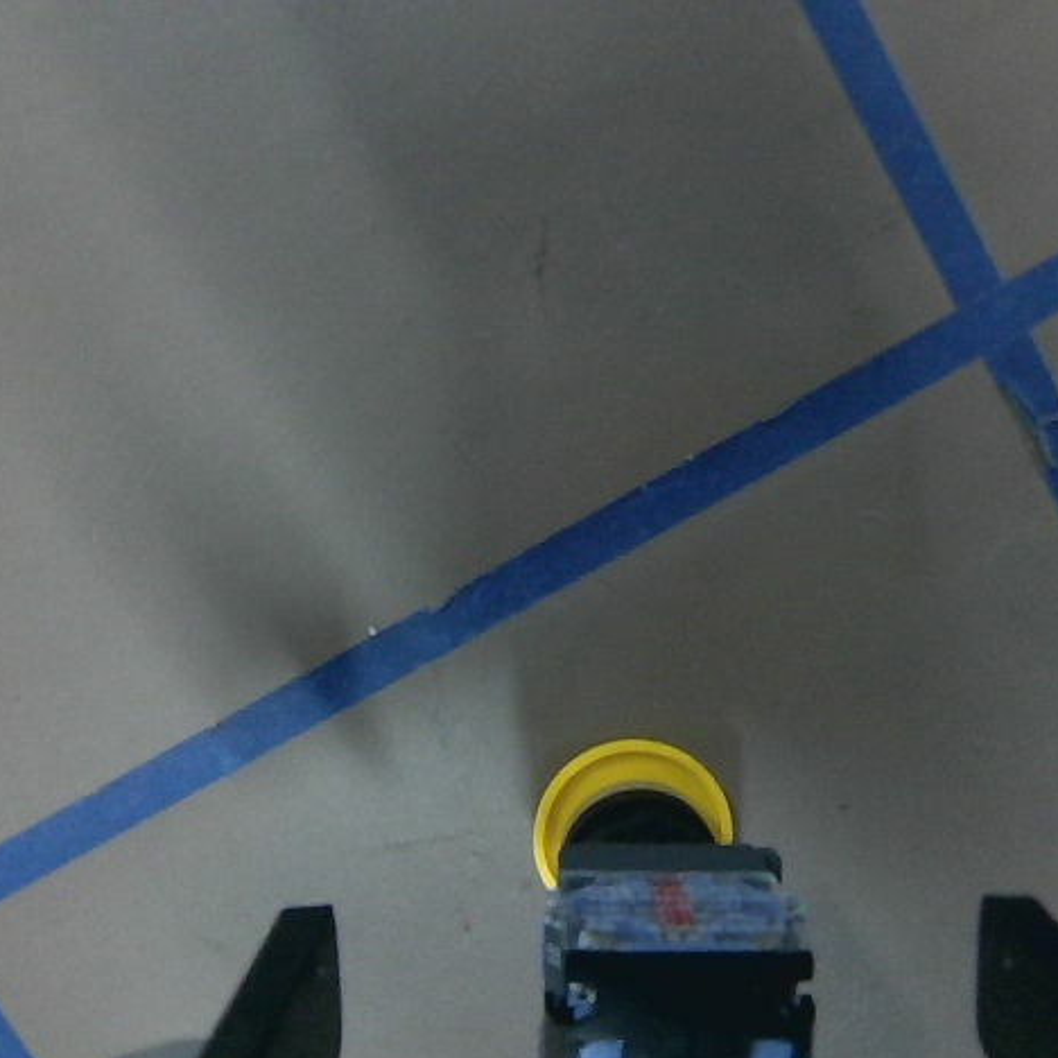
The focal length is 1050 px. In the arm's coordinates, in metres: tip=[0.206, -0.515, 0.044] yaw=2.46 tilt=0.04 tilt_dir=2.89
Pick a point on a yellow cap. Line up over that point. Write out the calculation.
Yellow cap: at (620, 767)
Where the gripper would land: (650, 922)
Offset right in the picture ≈ -0.001 m
Offset up in the picture ≈ 0.011 m
Picture right, in the arm's axes = (cos(yaw), sin(yaw)) = (cos(2.46), sin(2.46)) = (-0.777, 0.630)
Picture up, in the arm's axes = (-sin(yaw), cos(yaw)) = (-0.630, -0.777)
Move = offset right * picture right + offset up * picture up = -0.001 * (-0.777, 0.630) + 0.011 * (-0.630, -0.777) = (-0.006, -0.009) m
New position = tip + move = (0.206, -0.515) + (-0.006, -0.009) = (0.200, -0.524) m
Length of the move = sqrt((-0.006)^2 + (-0.009)^2) = 0.011 m
Lined up before the move (within 0.02 m)? 0.011 < 0.02, so yes
